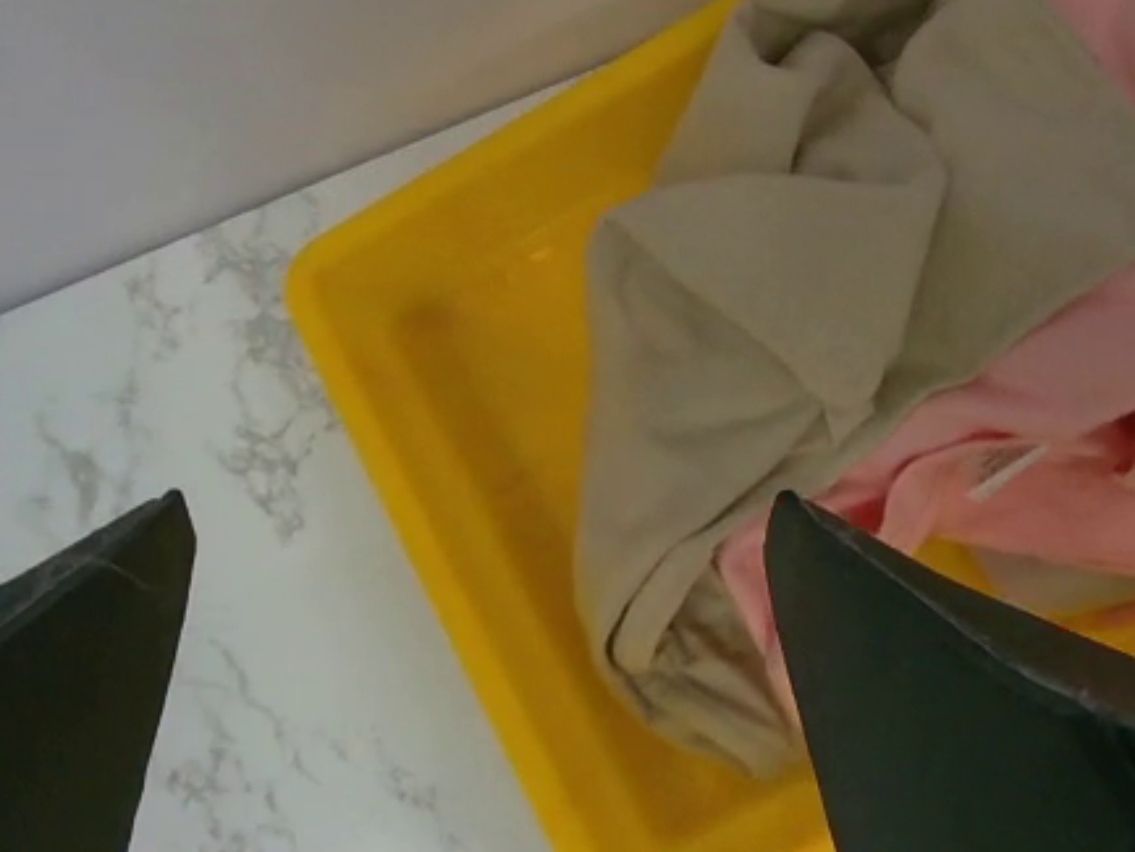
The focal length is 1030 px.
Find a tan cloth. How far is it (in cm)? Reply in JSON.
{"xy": [903, 171], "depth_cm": 26.4}
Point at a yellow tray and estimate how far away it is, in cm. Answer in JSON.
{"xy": [436, 302], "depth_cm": 39.6}
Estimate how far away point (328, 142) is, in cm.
40.7
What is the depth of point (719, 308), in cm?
27.7
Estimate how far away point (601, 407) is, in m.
0.311
